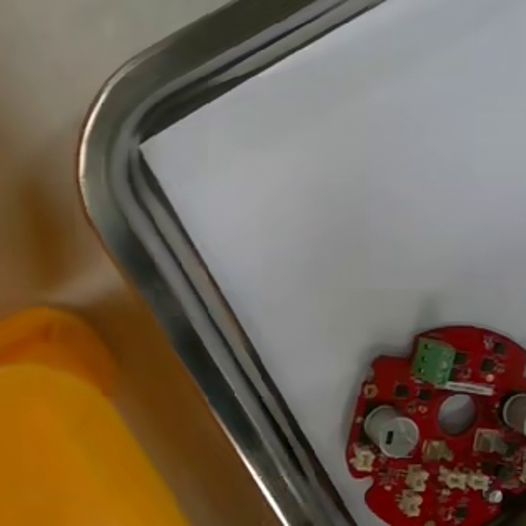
What distance is the red circuit board from the camera at? 0.270 m
Would the silver cylinder near <385, 428> make it through a 0.01 m-wide passage? No
What's the 3D distance the silver cylinder near <385, 428> to the green terminal block near <430, 362>? 0.033 m
How wide does the hand have to open to take the green terminal block? 0.015 m
